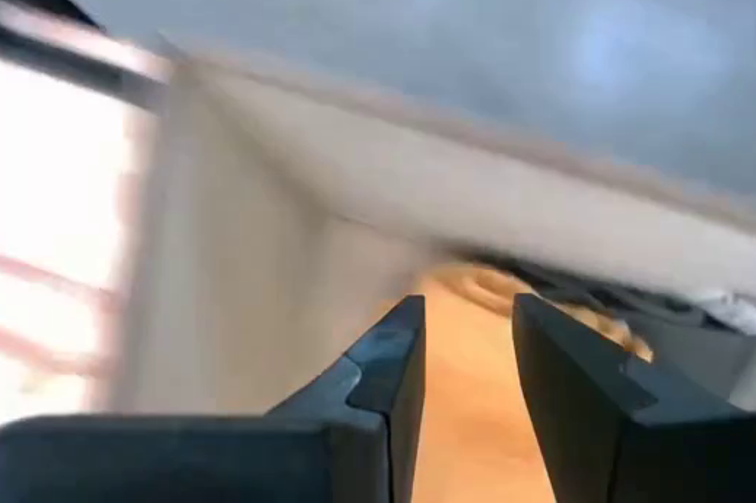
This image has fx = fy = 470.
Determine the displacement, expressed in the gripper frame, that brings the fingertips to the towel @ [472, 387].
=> 1.3 cm right, 10.5 cm down, 11.3 cm forward
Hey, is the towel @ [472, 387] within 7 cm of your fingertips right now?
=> no
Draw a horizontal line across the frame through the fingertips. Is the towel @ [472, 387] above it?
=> no
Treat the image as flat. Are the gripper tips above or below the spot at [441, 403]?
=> above
